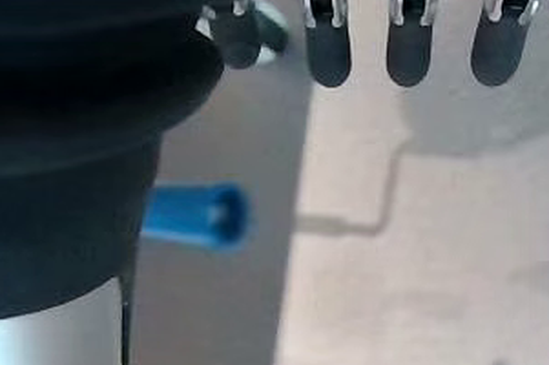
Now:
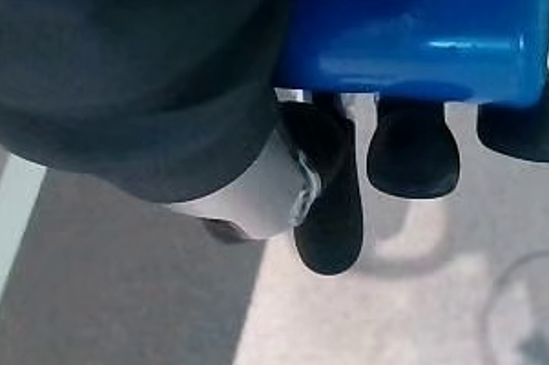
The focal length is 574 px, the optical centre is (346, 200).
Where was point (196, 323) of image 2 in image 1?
[250, 308]
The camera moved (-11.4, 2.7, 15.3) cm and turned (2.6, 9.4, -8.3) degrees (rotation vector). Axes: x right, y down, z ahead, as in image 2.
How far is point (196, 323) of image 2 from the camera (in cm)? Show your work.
In image 1: (250, 308)
Lens distortion: small
Without the rotation = (250, 308) rotated by (-2.6, -9.4, 8.3) degrees = (131, 318)
Parallax in x = 131 − 196 = -65 px
Pixels from centre = 131 − 346 = -215 px
Depth = (focal length × move right − pixels from centre × move ahead) / parallax = (574 × (-11.4) − (-215) × 15.3) / (-65) = (-6543.6 − (-3289.5)) / (-65) = -3254.1 / (-65) = 50.1 cm
